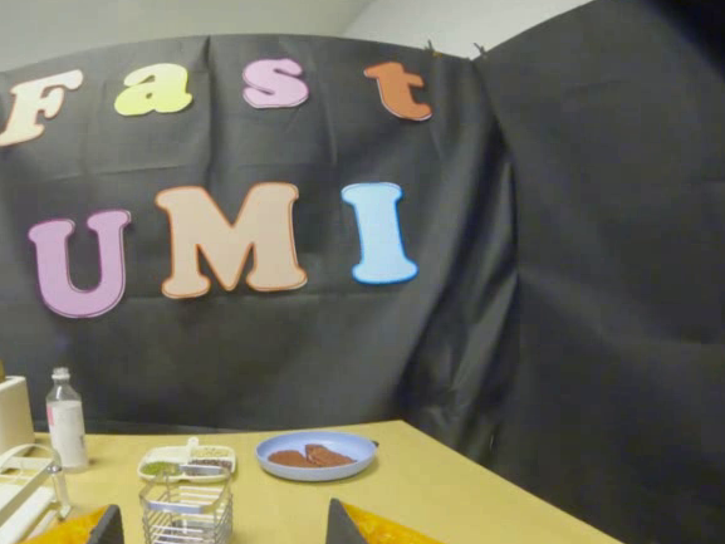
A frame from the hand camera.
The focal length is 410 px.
* **measured depth of the spot at pixel (489, 476):** 0.530 meters
* **small bottle pixel:** (67, 421)
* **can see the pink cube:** no
